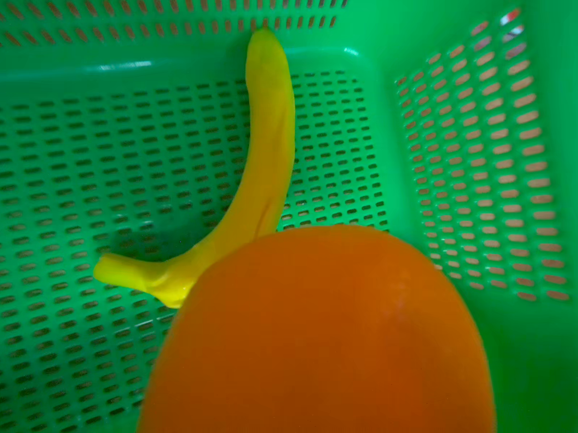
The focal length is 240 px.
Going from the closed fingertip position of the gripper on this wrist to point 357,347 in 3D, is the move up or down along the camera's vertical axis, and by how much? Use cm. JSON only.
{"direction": "up", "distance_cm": 2.2}

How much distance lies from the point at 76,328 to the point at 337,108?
19.7 centimetres

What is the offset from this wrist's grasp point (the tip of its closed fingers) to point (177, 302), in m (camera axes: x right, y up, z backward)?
(-0.060, 0.007, -0.033)

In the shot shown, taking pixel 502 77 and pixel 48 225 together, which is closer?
pixel 502 77

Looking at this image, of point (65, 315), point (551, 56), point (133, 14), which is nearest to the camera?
point (551, 56)

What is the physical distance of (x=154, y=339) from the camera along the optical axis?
14.7 cm

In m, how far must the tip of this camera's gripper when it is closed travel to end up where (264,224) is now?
0.06

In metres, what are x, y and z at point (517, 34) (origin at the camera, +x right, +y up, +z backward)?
(0.100, 0.074, -0.099)

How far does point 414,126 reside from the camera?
156 mm

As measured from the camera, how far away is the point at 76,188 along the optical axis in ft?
0.45

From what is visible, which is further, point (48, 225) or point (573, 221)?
point (48, 225)

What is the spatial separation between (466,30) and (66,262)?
238 mm

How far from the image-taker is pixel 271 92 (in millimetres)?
128

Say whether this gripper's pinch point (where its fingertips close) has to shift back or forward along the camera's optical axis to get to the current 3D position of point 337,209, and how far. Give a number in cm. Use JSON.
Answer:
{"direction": "forward", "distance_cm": 7.0}

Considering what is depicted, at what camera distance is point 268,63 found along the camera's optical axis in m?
0.13

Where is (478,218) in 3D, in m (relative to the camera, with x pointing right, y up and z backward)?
(0.108, -0.001, -0.133)

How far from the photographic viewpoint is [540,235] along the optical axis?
0.354 feet

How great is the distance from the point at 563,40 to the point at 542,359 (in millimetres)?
134

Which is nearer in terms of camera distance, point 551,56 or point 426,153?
point 551,56

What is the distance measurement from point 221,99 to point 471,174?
15.3cm

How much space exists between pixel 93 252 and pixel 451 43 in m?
0.22

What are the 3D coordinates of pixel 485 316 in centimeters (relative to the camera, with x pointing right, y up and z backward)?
(11.5, -5.5, -13.8)

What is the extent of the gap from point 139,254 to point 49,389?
77 mm

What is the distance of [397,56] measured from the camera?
15.0cm

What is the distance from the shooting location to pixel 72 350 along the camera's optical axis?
0.464 ft

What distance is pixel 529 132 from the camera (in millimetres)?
104

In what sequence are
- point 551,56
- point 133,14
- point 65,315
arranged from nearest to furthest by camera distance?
1. point 551,56
2. point 133,14
3. point 65,315
